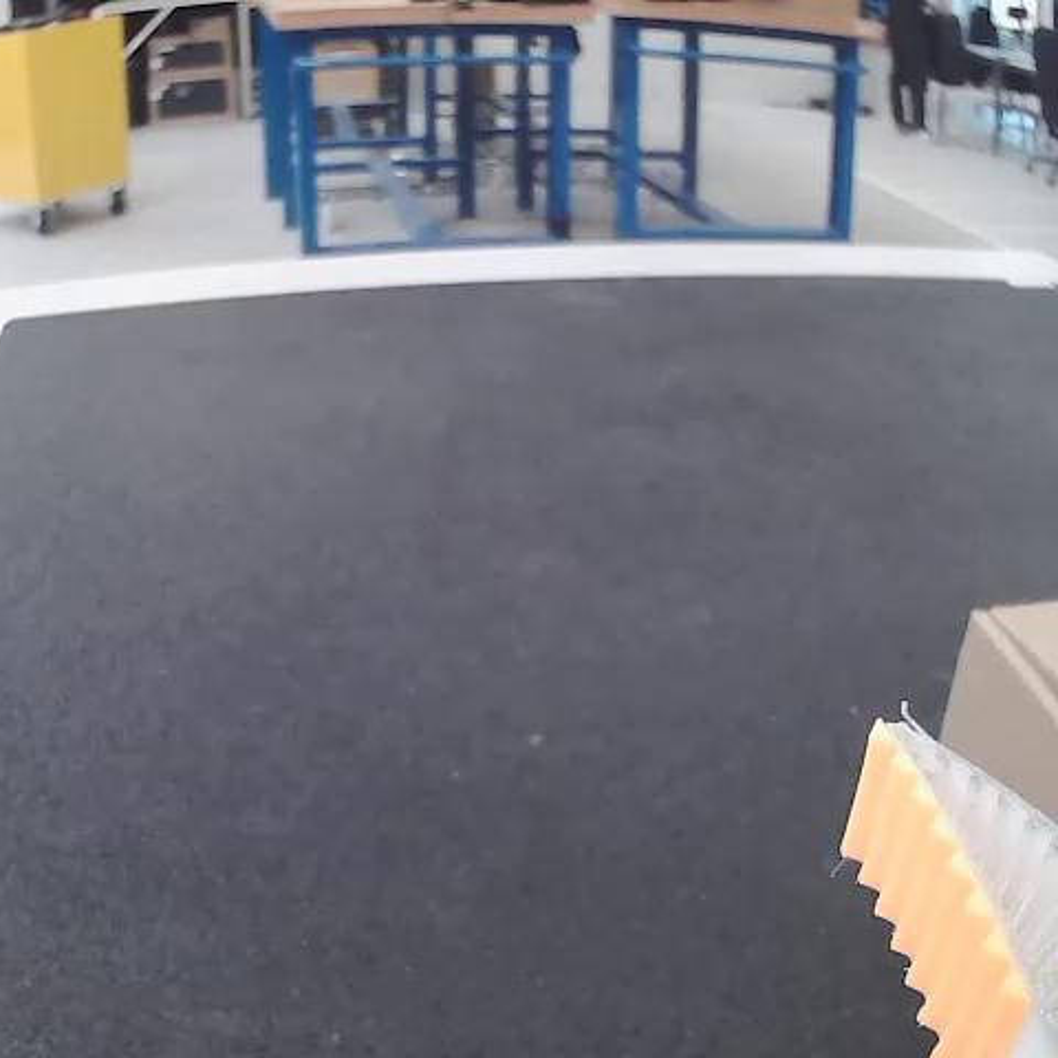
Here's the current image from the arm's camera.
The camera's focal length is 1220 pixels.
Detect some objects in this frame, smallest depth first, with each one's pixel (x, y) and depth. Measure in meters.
1. brown cardboard box: [1001, 713]; 0.317 m
2. blue metal workbench: [305, 139]; 3.017 m
3. blue metal workbench: [671, 175]; 4.592 m
4. brown cardboard box: [203, 45]; 6.722 m
5. brown cardboard box: [184, 93]; 6.881 m

